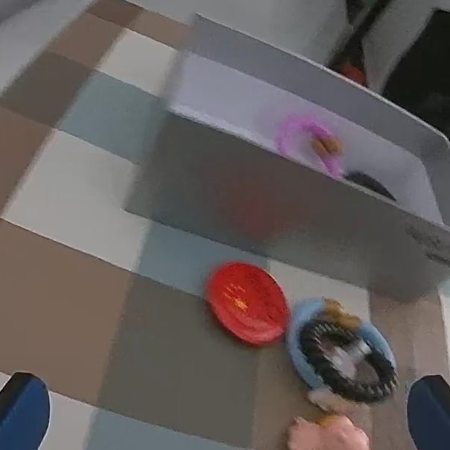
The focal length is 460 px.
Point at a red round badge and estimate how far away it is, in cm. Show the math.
Location: (246, 303)
Edge pixels: (210, 271), (283, 333)
Size in the image = sqrt((283 - 210)^2 + (333 - 271)^2) = 96 px
Physical size: about 4.3 cm
Depth = focal length * physical size / size in the image = 460 * 4.3 / 96 = 20.6 cm
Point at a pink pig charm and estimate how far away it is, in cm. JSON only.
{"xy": [333, 440], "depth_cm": 16.8}
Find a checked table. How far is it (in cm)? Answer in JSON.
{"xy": [4, 286], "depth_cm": 16.4}
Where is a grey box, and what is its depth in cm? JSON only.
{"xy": [302, 208], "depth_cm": 20.0}
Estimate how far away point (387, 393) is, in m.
0.19
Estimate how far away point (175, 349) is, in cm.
18.2
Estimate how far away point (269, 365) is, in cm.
19.7
